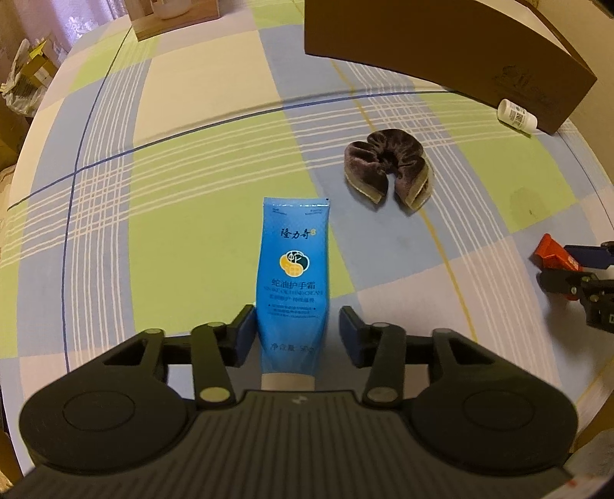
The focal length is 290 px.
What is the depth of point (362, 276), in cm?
18.0
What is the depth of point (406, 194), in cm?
17.8
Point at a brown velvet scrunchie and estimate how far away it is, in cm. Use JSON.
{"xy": [388, 151], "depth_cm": 18.4}
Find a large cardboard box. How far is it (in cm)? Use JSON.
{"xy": [491, 51], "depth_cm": 19.2}
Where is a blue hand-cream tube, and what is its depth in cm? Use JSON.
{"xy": [292, 265], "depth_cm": 15.9}
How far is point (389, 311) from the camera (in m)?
0.17
